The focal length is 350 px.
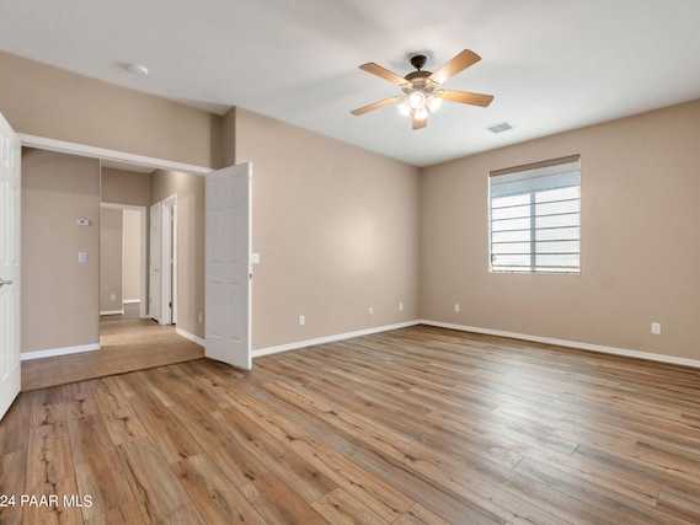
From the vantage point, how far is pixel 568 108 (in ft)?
12.7

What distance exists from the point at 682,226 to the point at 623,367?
169 cm

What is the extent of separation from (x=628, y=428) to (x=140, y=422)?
3347 mm

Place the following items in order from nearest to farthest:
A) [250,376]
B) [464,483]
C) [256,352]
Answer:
[464,483] < [250,376] < [256,352]

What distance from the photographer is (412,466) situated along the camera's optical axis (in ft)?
6.29

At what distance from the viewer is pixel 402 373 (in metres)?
3.55

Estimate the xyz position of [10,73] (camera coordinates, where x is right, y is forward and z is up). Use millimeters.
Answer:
(-2845, 3063, 1593)

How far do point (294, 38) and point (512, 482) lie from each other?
3.31m

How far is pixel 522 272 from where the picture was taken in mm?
5056

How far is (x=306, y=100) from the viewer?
12.6 feet

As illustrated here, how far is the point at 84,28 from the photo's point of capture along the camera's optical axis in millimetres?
2706

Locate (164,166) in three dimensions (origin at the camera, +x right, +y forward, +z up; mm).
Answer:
(-2027, 3925, 1053)

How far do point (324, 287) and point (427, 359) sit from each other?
69.5 inches

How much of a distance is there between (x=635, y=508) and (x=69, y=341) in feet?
18.4

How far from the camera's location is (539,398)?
9.25 ft

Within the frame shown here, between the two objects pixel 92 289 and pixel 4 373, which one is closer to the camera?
pixel 4 373

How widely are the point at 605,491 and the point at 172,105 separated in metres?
4.88

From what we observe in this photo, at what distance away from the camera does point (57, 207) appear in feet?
14.7

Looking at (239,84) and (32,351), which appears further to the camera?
(32,351)

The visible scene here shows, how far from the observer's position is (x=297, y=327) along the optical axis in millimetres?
4635

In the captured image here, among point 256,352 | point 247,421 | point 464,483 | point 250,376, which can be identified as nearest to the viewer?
point 464,483

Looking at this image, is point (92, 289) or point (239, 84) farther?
point (92, 289)

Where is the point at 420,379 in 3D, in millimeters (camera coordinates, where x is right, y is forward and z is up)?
(683, 3347, -1126)
